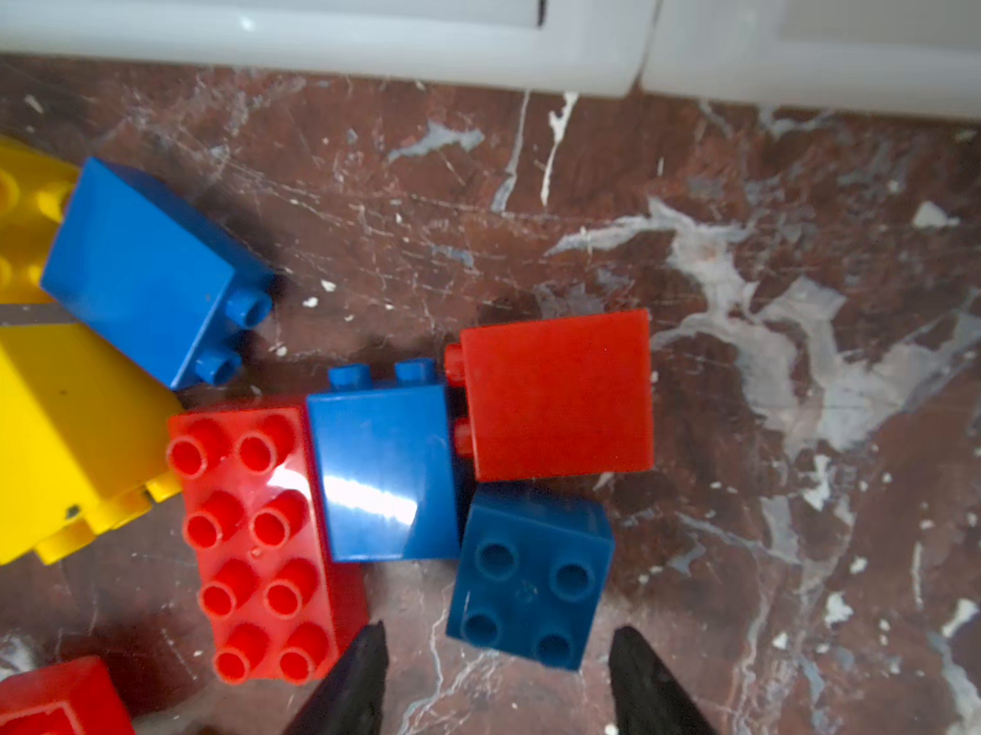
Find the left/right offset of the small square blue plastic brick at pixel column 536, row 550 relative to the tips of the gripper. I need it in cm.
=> Looks like 1.0 centimeters right.
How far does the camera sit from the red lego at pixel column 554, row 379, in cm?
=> It's about 9.2 centimeters away.
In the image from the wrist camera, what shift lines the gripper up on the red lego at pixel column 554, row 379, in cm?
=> About 1.4 centimeters right and 4.9 centimeters up.
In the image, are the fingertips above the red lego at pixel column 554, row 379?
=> No.
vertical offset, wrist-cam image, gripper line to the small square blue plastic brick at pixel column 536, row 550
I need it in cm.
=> It's 1.6 centimeters up.
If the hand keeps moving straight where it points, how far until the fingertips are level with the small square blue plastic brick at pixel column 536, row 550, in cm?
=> Something like 1.0 centimeters.
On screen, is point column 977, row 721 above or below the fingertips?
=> Point column 977, row 721 appears below the fingertips in the image.
